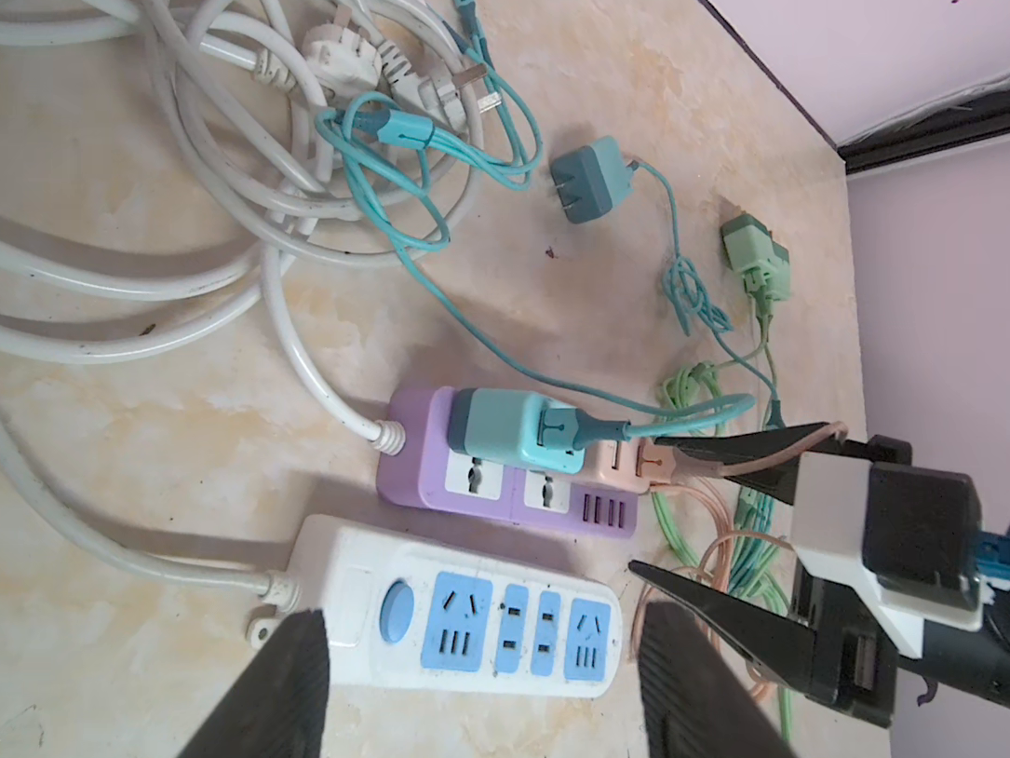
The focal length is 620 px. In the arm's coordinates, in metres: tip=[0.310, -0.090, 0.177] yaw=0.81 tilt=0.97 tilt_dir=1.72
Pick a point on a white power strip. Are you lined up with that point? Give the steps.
White power strip: at (341, 561)
Spot straight below the gripper: (149, 545)
Gap right in the picture ≈ 0.058 m
Gap up in the picture ≈ -0.008 m
Picture right, in the arm's axes = (cos(yaw), sin(yaw)) = (cos(0.81), sin(0.81)) = (0.689, 0.724)
Picture up, in the arm's axes = (-sin(yaw), cos(yaw)) = (-0.724, 0.689)
Move = gap right × picture right + gap up × picture up = 0.058 × (0.689, 0.724) + (-0.008) × (-0.724, 0.689) = (0.046, 0.036) m
Target = tip + move = (0.310, -0.090) + (0.046, 0.036) = (0.356, -0.054) m
Length of the move = √(0.046² + 0.036²) = 0.058 m
Lined up (within 0.02 m)? 0.058 ≥ 0.02, so no
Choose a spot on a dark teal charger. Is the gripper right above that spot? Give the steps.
Dark teal charger: at (585, 184)
Spot straight below the gripper: (149, 545)
Gap right in the picture ≈ 0.219 m
Gap up in the picture ≈ 0.176 m
Picture right, in the arm's axes = (cos(yaw), sin(yaw)) = (cos(0.81), sin(0.81)) = (0.689, 0.724)
Picture up, in the arm's axes = (-sin(yaw), cos(yaw)) = (-0.724, 0.689)
Move = gap right × picture right + gap up × picture up = 0.219 × (0.689, 0.724) + 0.176 × (-0.724, 0.689) = (0.023, 0.280) m
Target = tip + move = (0.310, -0.090) + (0.023, 0.280) = (0.333, 0.190) m
Length of the move = √(0.023² + 0.280²) = 0.281 m
Lined up (within 0.02 m)? 0.281 ≥ 0.02, so no
